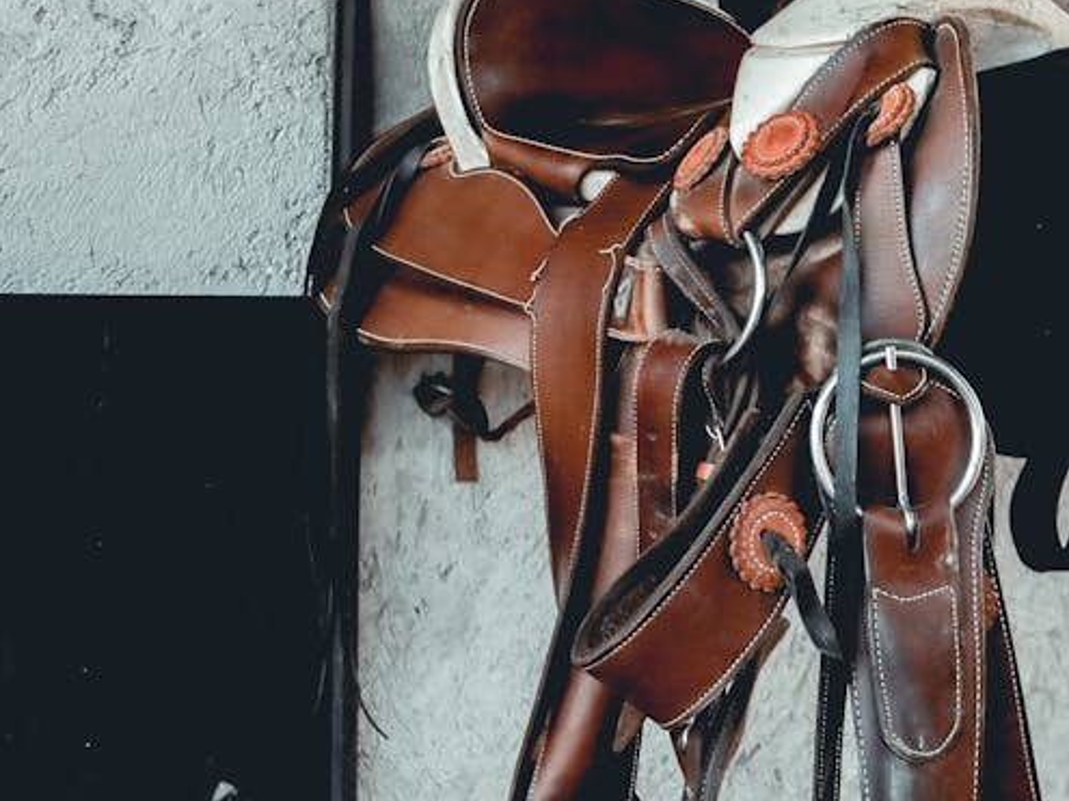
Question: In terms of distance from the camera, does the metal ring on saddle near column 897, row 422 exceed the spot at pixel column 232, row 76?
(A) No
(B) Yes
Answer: (A)

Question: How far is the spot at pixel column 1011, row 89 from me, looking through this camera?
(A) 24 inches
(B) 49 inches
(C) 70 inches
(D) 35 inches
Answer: (B)

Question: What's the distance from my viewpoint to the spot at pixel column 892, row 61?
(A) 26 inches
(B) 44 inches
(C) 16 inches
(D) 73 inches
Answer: (B)

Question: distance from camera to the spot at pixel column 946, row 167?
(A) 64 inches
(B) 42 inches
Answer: (B)

